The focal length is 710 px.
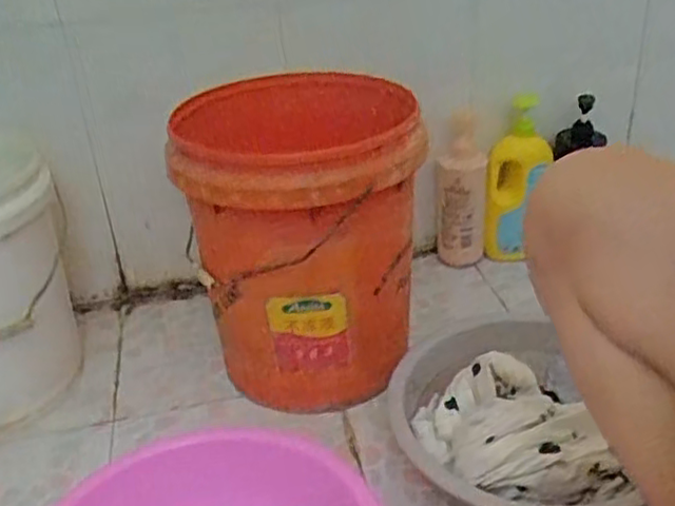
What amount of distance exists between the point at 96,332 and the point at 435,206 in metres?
0.570

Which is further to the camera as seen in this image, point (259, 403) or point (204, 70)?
point (259, 403)

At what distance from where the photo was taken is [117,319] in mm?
1138

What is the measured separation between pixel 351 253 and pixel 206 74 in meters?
0.265

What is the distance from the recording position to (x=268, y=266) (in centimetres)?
80.9

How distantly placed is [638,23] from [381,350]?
704 millimetres

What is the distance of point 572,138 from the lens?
1153 millimetres

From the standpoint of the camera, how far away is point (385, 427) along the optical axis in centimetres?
88.7

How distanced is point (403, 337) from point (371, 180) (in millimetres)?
261

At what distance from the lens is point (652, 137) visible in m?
1.230

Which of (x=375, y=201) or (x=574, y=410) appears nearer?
(x=574, y=410)

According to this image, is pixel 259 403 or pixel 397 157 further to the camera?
pixel 259 403

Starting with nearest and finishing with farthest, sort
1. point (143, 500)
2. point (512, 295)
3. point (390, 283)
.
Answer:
point (143, 500) < point (390, 283) < point (512, 295)

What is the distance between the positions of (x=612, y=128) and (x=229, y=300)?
2.387 ft

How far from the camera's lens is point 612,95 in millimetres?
1163

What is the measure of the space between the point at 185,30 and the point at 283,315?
0.341 metres

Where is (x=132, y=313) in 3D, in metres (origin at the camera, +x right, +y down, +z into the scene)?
(-0.332, 0.098, 1.159)

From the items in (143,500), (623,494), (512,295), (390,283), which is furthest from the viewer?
(512,295)

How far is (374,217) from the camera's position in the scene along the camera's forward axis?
0.811m

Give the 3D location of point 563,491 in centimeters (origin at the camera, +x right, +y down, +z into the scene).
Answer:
(21.5, 22.7, 66.7)

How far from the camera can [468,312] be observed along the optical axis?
3.764 feet

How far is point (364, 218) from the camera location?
797mm

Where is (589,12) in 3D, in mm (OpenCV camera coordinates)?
(426, -408, 1189)
